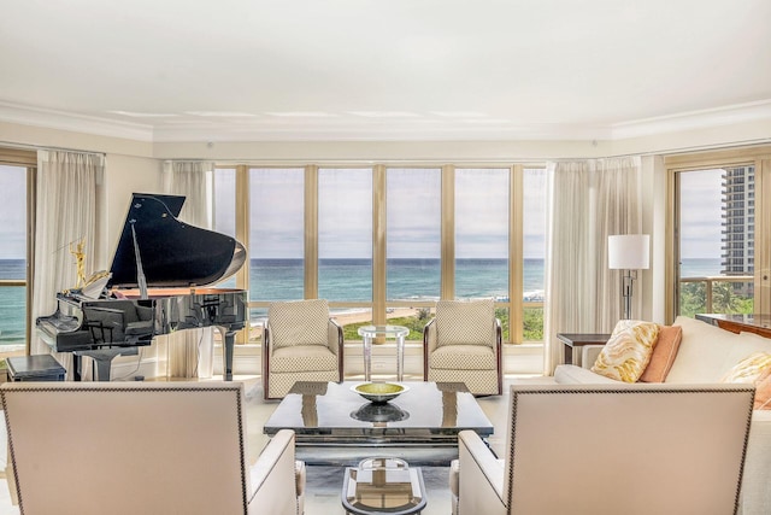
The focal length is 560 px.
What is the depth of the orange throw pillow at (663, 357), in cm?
349.2
